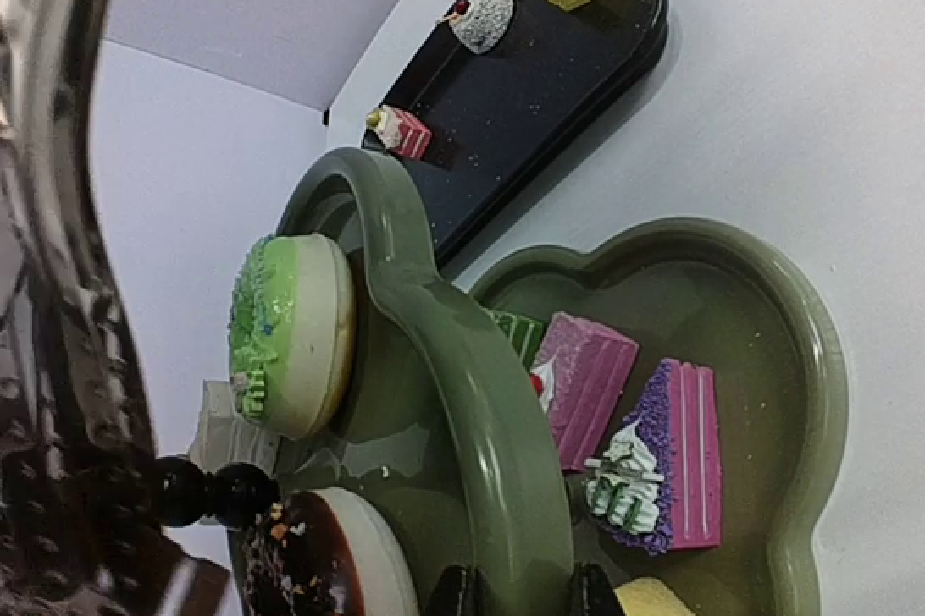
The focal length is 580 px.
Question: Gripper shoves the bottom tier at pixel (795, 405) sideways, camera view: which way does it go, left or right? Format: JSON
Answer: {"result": "right"}

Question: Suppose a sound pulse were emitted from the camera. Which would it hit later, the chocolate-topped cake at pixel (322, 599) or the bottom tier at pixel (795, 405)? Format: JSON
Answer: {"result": "the bottom tier"}

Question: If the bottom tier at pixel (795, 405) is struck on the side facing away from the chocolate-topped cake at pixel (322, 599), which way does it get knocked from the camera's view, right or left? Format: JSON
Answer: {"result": "left"}

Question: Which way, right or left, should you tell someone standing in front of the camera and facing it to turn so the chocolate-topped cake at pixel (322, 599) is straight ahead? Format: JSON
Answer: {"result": "right"}

